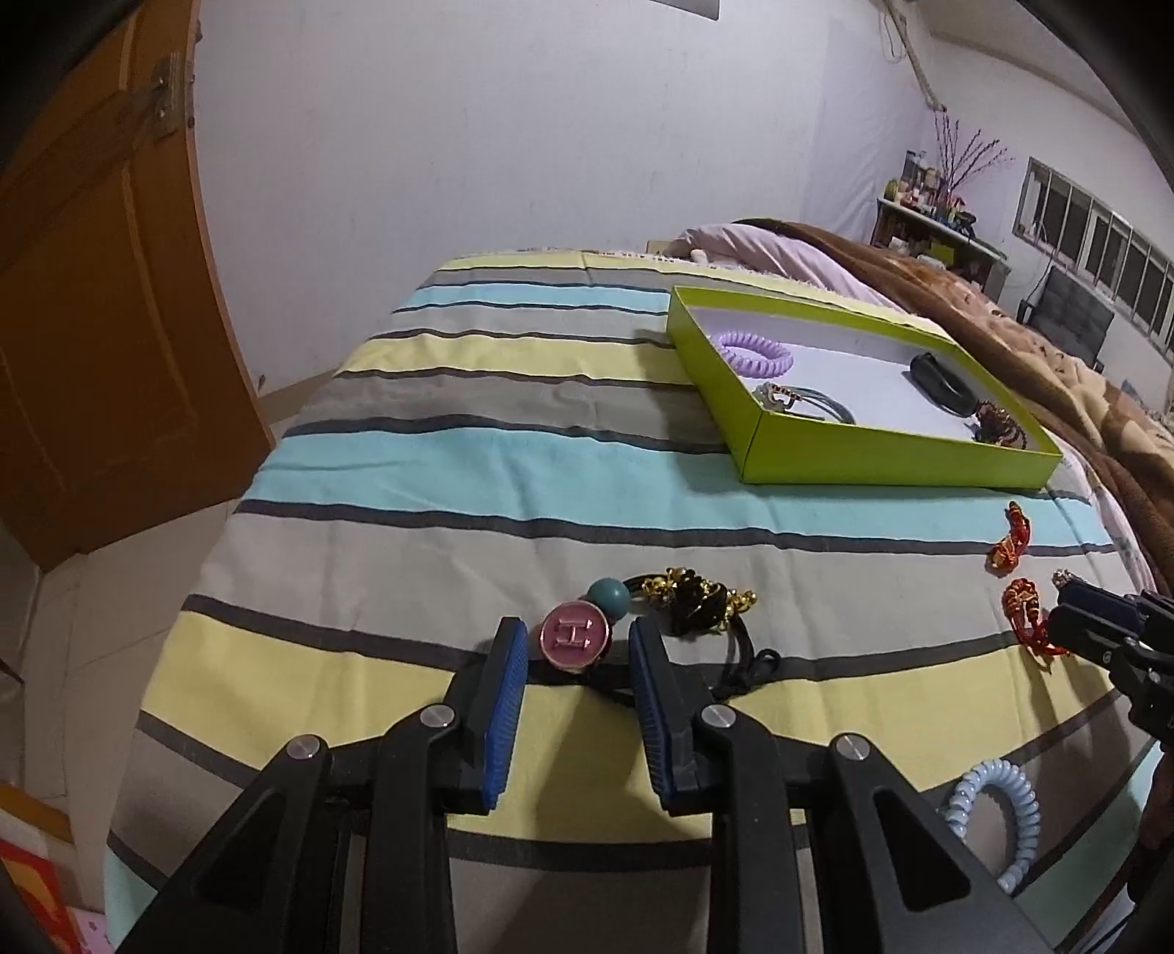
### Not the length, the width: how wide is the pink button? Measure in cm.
Around 2.0cm, I'd say.

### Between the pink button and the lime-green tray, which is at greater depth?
The lime-green tray, I'd say.

